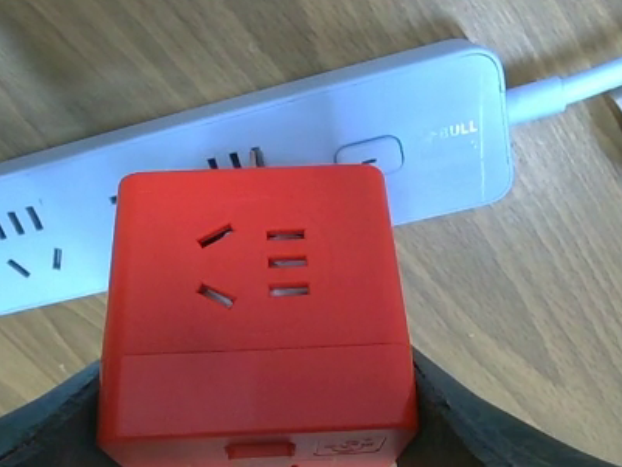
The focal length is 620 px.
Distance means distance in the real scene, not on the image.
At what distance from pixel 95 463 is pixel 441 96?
0.12 m

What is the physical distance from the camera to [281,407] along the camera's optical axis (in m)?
0.11

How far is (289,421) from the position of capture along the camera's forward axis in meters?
0.11

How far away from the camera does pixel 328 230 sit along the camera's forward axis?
12.7 cm

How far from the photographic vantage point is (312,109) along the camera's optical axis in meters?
0.17

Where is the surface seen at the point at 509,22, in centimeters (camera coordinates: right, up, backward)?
(5.7, 6.0, -18.1)

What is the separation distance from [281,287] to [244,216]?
1.8 centimetres

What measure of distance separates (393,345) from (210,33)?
114mm

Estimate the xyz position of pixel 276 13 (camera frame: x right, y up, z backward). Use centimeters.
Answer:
(-1.0, 6.3, -18.1)

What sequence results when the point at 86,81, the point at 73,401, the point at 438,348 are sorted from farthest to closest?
the point at 438,348 → the point at 86,81 → the point at 73,401

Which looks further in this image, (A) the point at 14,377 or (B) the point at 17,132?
(A) the point at 14,377

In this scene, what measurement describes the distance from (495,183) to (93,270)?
12.1cm

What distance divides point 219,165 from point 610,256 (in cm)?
13.7

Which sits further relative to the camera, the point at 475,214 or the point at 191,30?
the point at 475,214

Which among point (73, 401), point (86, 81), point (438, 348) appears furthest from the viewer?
point (438, 348)

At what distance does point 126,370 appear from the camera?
111 millimetres

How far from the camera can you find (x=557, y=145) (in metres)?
0.20

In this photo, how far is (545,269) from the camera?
21.5 cm

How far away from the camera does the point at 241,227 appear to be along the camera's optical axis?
0.13 meters

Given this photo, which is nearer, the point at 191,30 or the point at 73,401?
the point at 73,401

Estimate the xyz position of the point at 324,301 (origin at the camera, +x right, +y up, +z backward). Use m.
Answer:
(0.003, -0.013, -0.119)

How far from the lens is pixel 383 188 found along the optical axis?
0.444ft

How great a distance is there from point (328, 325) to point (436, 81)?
0.255 feet
